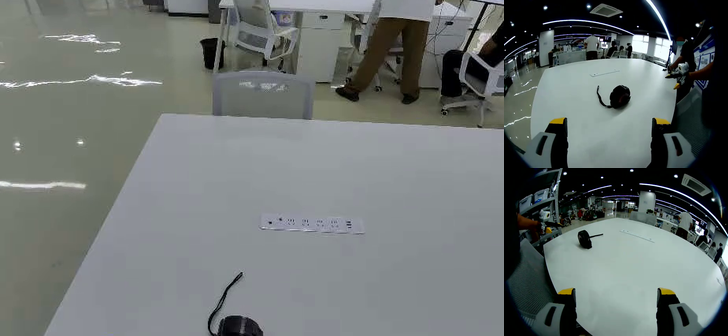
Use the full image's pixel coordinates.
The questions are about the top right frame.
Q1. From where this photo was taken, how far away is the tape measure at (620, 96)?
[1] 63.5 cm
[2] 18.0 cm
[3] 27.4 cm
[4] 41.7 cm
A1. [3] 27.4 cm

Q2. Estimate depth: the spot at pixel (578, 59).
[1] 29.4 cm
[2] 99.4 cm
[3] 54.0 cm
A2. [2] 99.4 cm

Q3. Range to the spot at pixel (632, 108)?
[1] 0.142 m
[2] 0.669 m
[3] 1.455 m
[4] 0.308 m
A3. [4] 0.308 m

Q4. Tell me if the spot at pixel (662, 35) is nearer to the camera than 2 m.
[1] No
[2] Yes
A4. [1] No

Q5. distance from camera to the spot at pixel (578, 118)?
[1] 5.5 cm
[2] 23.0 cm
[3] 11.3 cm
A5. [2] 23.0 cm

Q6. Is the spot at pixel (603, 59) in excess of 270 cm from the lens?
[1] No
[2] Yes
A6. [1] No

